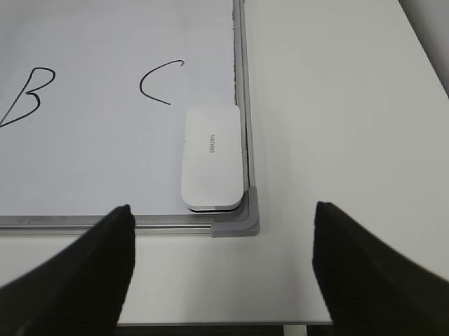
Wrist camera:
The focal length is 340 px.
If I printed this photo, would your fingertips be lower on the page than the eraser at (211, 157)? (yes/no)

Yes.

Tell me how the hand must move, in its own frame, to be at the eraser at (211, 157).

8 mm to the left, 72 mm down and 214 mm forward.

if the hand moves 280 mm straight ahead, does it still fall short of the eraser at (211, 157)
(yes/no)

No.

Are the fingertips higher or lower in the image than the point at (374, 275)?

Higher.

